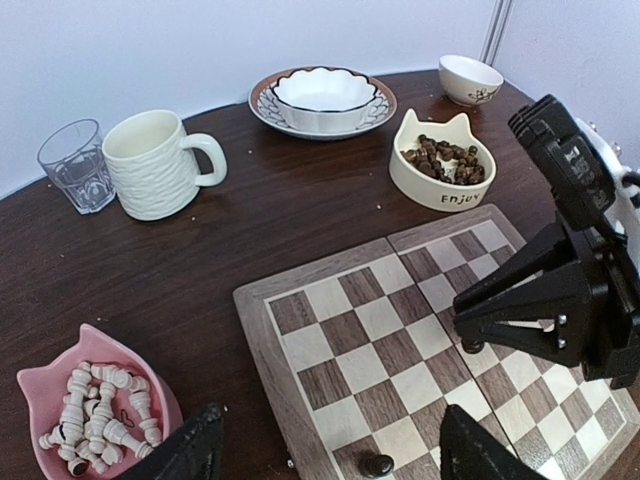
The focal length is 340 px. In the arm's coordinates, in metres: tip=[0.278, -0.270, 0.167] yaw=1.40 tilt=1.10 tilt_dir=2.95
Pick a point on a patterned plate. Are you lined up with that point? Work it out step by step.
Patterned plate: at (263, 105)
Going straight down, the gripper lands at: (322, 453)
Offset right in the picture ≈ -0.089 m
Offset up in the picture ≈ 0.390 m
Picture right, in the arm's axes = (cos(yaw), sin(yaw)) = (cos(1.40), sin(1.40)) = (0.170, 0.985)
Picture up, in the arm's axes = (-sin(yaw), cos(yaw)) = (-0.985, 0.170)
Move = offset right × picture right + offset up × picture up = -0.089 × (0.170, 0.985) + 0.390 × (-0.985, 0.170) = (-0.399, -0.021) m
Target = tip + move = (0.278, -0.270) + (-0.399, -0.021) = (-0.121, -0.291) m
Distance to move = √((-0.399)² + (-0.021)²) = 0.400 m
Lined up (within 0.02 m)? 0.400 ≥ 0.02, so no
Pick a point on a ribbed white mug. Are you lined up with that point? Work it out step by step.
Ribbed white mug: at (156, 175)
Going straight down, the gripper lands at: (322, 453)
Offset right in the picture ≈ -0.169 m
Offset up in the picture ≈ 0.223 m
Picture right, in the arm's axes = (cos(yaw), sin(yaw)) = (cos(1.40), sin(1.40)) = (0.170, 0.985)
Picture up, in the arm's axes = (-sin(yaw), cos(yaw)) = (-0.985, 0.170)
Move = offset right × picture right + offset up × picture up = -0.169 × (0.170, 0.985) + 0.223 × (-0.985, 0.170) = (-0.248, -0.129) m
Target = tip + move = (0.278, -0.270) + (-0.248, -0.129) = (0.030, -0.399) m
Distance to move = √((-0.248)² + (-0.129)²) = 0.280 m
Lined up (within 0.02 m)? 0.280 ≥ 0.02, so no
